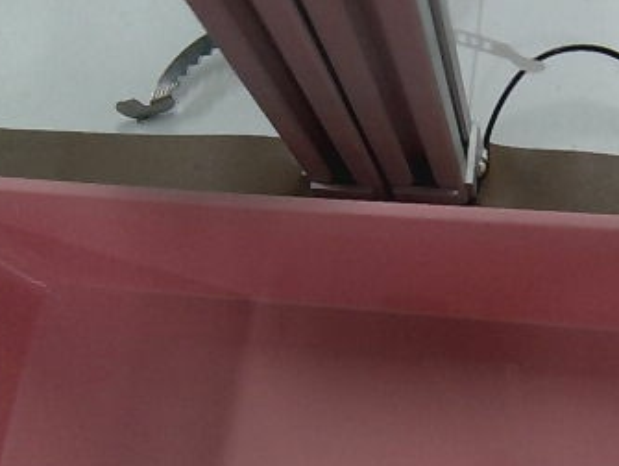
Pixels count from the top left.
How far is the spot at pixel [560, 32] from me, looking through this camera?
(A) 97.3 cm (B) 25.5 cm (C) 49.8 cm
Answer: C
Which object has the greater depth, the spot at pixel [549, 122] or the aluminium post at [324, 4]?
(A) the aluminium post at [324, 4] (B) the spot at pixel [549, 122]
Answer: B
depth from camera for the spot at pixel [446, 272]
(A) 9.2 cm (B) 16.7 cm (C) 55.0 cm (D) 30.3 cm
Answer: D
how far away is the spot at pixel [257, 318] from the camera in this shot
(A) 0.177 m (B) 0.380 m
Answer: B
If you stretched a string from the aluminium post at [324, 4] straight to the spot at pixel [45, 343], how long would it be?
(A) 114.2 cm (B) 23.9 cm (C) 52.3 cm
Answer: B
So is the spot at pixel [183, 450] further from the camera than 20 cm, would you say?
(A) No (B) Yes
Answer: B
